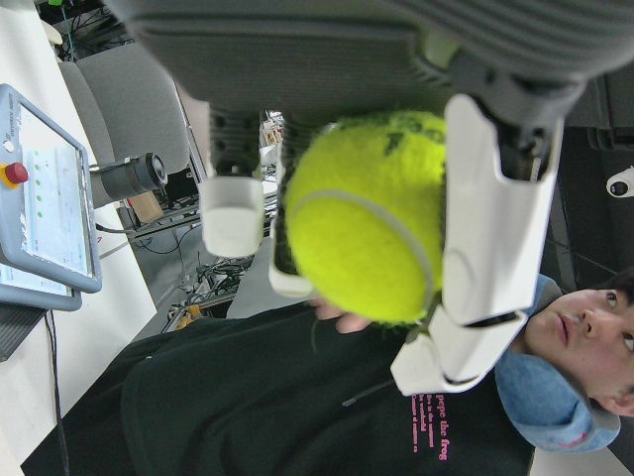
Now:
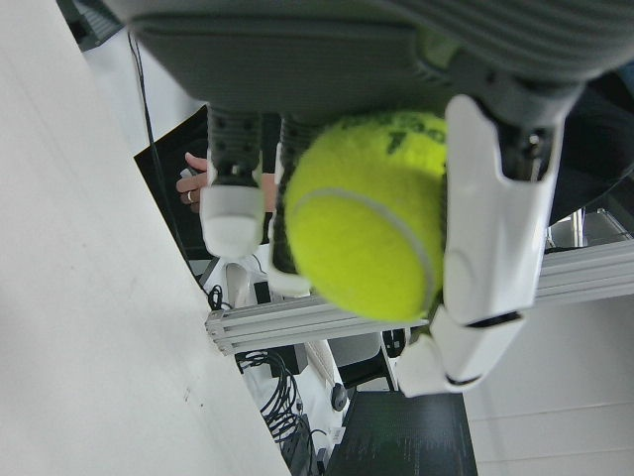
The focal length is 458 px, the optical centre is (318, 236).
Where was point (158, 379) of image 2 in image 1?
out of view
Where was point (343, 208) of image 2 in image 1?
moved
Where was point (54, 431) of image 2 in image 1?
out of view
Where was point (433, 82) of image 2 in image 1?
on the gripper
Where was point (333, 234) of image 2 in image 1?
moved
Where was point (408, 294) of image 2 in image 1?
moved
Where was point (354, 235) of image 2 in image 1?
moved
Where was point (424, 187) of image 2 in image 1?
moved
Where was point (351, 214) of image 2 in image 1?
moved
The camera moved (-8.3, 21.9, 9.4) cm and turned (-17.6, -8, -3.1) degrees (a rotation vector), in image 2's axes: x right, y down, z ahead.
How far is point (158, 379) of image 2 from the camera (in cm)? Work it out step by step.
Same point in image 1: out of view, so can't triangulate
Depth ≈ 52.0 cm
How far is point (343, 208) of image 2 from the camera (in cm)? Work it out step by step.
Same point in image 1: it moved, so can't triangulate
Depth ≈ 10.2 cm
